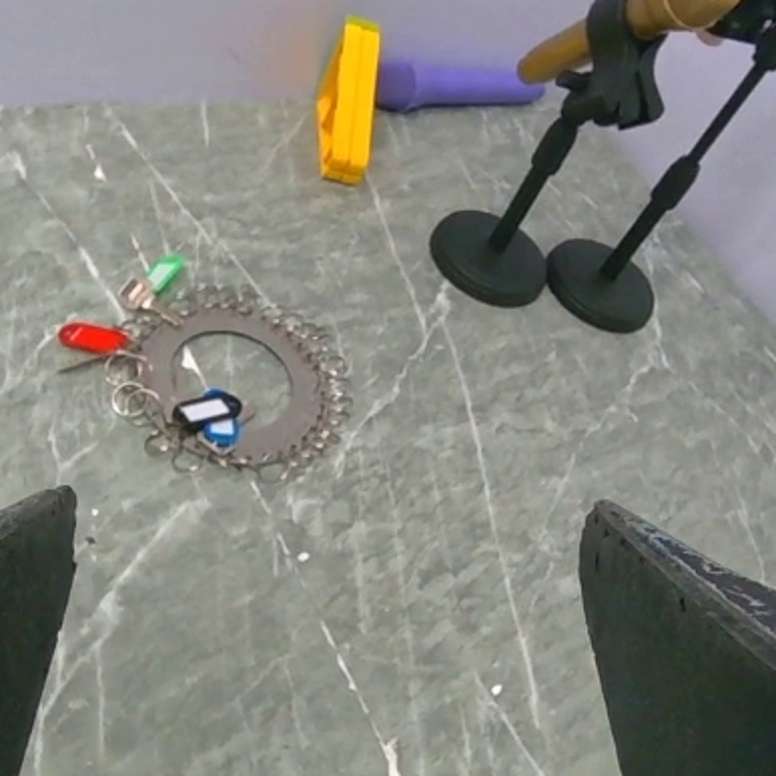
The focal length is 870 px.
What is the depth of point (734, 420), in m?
0.763
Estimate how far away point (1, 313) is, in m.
0.575
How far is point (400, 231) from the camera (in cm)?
76.8
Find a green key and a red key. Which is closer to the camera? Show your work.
Green key: pixel (171, 263), depth ~ 64.7 cm
Red key: pixel (95, 339), depth ~ 57.7 cm
Comparison: 57.7 < 64.7
Closer: red key
